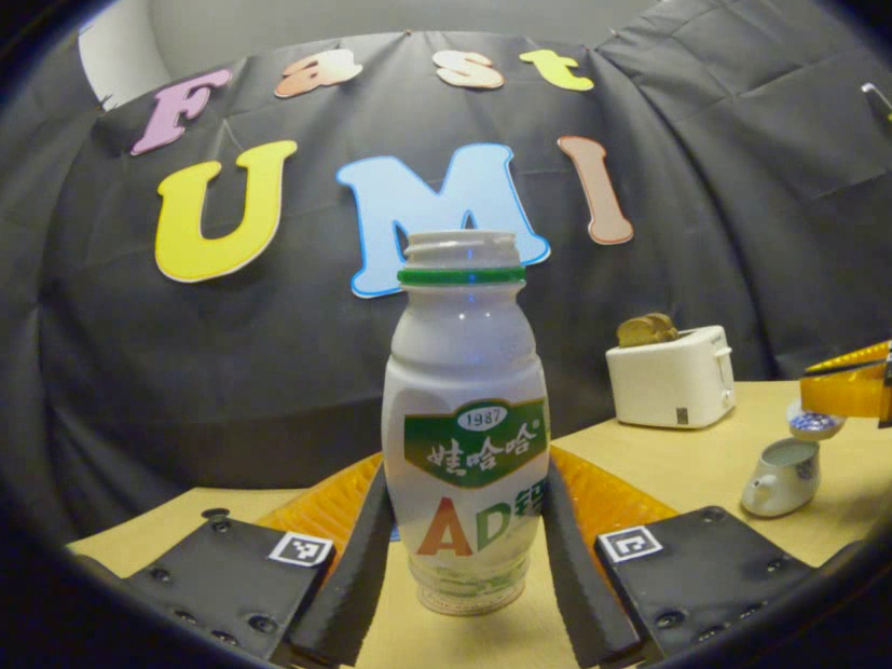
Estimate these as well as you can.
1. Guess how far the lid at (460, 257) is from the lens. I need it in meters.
0.093 meters.
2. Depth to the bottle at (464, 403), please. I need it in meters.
0.089 meters.
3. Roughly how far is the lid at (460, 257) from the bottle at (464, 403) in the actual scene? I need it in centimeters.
4.5 centimeters.
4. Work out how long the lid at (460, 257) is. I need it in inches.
1.3 inches.
